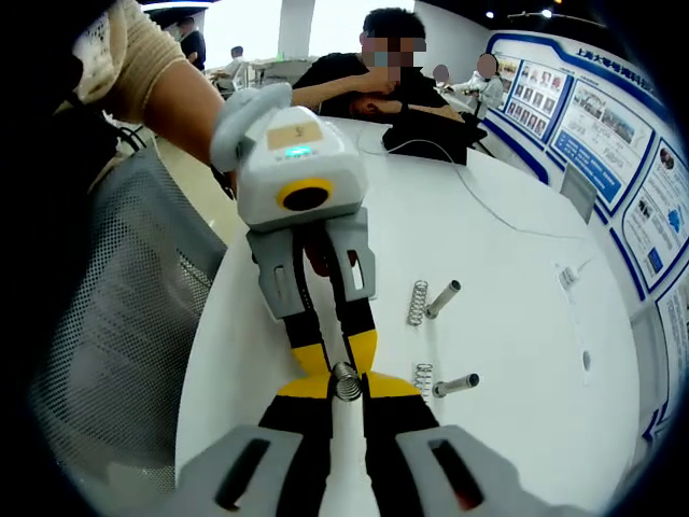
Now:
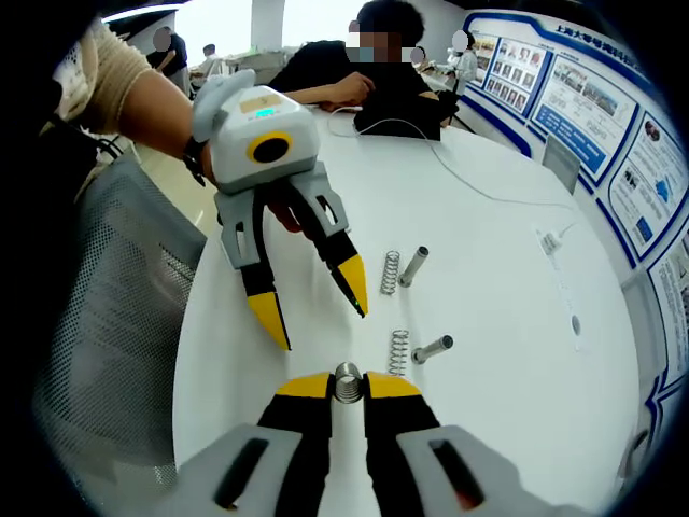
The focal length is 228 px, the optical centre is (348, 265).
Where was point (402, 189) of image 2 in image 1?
[430, 214]
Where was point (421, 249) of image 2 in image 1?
[453, 283]
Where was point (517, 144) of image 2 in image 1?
[535, 170]
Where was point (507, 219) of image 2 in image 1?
[529, 251]
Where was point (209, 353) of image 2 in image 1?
[223, 371]
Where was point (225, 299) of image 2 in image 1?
[244, 316]
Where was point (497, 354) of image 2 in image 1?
[513, 389]
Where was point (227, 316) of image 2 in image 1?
[245, 334]
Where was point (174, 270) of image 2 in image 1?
[190, 277]
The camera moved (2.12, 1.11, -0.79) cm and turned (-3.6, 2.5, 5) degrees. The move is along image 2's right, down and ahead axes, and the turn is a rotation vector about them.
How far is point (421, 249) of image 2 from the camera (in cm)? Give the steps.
In image 1: (453, 283)
Lens distortion: too large to triangulate
Depth by eye ≈ 20.6 cm
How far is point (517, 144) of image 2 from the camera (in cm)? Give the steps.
In image 1: (535, 170)
Lens distortion: too large to triangulate
Depth by eye ≈ 184.1 cm
